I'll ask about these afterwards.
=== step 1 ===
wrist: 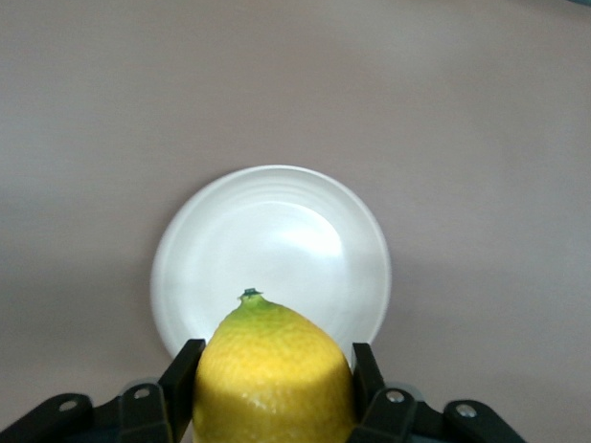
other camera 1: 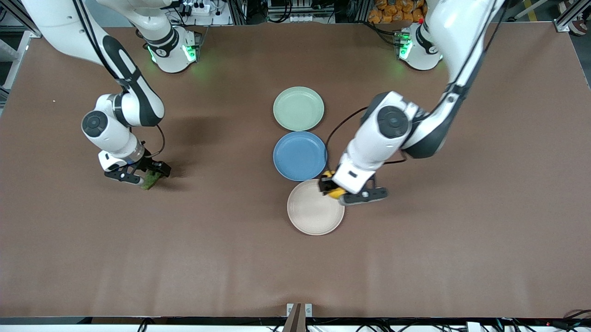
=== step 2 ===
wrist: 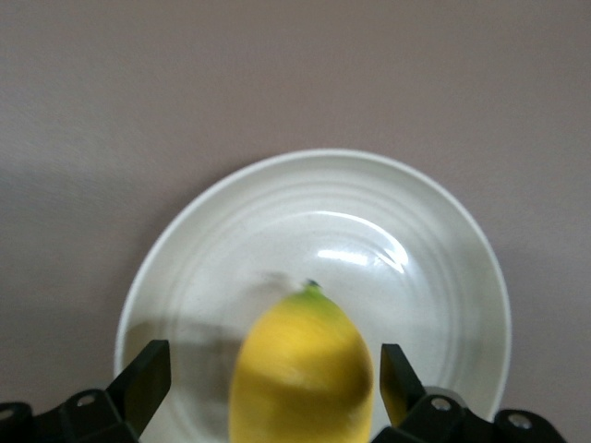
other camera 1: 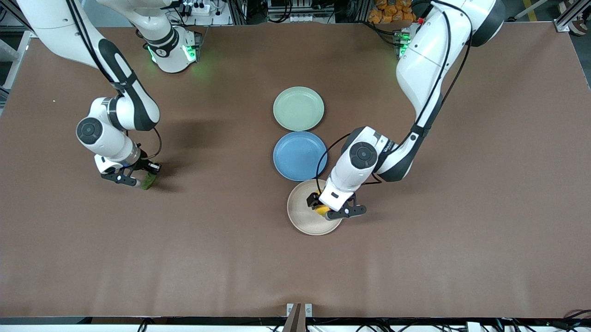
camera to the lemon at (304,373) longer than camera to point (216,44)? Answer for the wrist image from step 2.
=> no
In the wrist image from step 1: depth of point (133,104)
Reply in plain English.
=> Looking through the camera, point (133,104) is about 29.5 cm away.
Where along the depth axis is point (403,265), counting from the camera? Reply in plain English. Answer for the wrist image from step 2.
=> The estimated depth of point (403,265) from the camera is 19.1 cm.
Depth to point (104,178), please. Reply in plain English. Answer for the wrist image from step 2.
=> Along the camera's viewing axis, point (104,178) is 17.0 cm out.
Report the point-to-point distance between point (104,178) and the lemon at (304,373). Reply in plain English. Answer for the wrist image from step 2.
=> A string stretched from point (104,178) to the lemon at (304,373) would measure 12.8 cm.
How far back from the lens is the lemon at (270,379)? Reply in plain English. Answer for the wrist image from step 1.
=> The depth of the lemon at (270,379) is 11.6 cm.
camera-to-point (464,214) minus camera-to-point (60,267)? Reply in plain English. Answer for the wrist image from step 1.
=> From the viewpoint, point (464,214) is farther than point (60,267) by approximately 8.8 cm.
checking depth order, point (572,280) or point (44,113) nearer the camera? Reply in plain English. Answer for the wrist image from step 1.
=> For point (572,280) versus point (44,113), closer to the camera is point (44,113).
